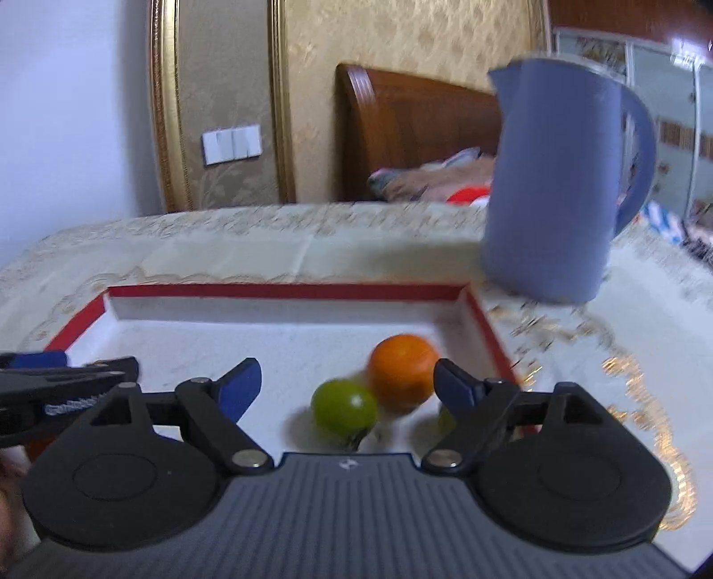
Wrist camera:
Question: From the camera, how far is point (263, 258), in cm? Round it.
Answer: In camera coordinates, point (263, 258) has a depth of 37 centimetres.

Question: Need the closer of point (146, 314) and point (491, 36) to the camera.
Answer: Depth-wise, of point (146, 314) and point (491, 36), the nearer is point (146, 314).

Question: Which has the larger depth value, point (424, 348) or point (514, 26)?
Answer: Seen from the camera, of point (424, 348) and point (514, 26) the further one is point (514, 26).

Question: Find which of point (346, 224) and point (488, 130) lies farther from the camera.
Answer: Between point (488, 130) and point (346, 224), the one that lies farther from the camera is point (488, 130).

